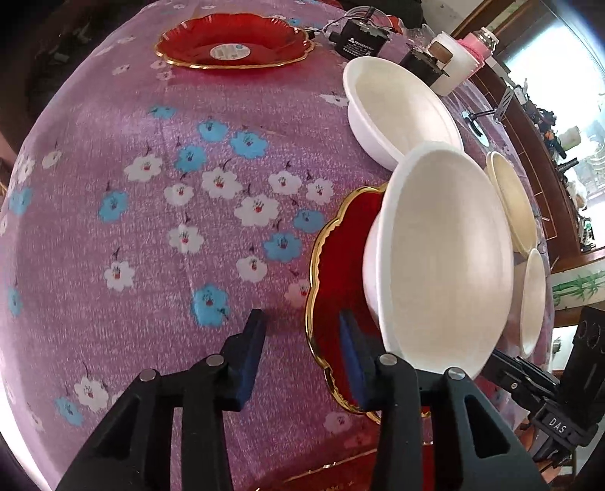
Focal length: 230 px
shallower of pixel (456, 88) and the purple flowered worktop near (151, 227):
the purple flowered worktop near (151, 227)
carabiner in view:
no
